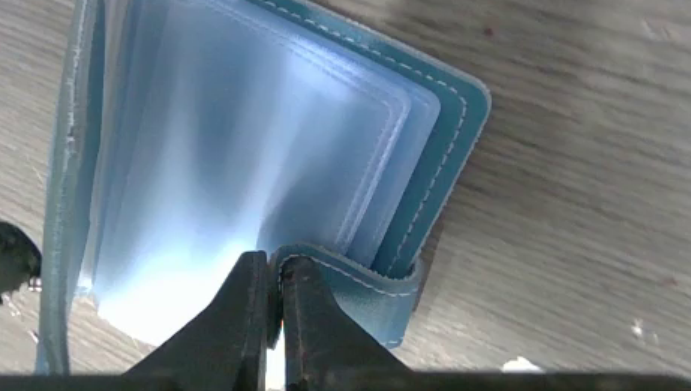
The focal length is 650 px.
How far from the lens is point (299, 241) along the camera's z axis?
0.523ft

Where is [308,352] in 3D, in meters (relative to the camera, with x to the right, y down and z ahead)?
(-0.005, 0.021, 0.087)

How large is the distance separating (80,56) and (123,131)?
0.022 metres

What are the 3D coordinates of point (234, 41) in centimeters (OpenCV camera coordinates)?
(-2.5, -3.5, 14.4)

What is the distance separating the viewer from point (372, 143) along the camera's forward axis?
140 mm

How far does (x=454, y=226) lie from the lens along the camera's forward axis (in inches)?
5.55

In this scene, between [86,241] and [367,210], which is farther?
[86,241]

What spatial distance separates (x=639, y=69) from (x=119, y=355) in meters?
0.177

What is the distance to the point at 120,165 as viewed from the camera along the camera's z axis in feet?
0.566

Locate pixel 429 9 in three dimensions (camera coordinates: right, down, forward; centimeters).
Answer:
(1.5, -3.5, 12.3)

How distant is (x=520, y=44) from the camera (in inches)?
4.69

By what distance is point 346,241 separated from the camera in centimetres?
15.3

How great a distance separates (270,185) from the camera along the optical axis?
156 millimetres

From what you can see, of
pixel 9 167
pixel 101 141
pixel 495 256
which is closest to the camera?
pixel 495 256

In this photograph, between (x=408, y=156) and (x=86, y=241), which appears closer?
(x=408, y=156)

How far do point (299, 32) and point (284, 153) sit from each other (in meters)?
0.029

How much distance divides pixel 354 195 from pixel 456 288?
0.031 m

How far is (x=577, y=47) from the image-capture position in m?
0.116

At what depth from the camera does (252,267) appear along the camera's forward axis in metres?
0.130

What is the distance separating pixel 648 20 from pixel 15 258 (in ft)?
0.384

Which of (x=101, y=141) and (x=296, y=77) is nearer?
(x=296, y=77)

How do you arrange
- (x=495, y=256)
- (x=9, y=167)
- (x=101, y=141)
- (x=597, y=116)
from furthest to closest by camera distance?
1. (x=9, y=167)
2. (x=101, y=141)
3. (x=495, y=256)
4. (x=597, y=116)
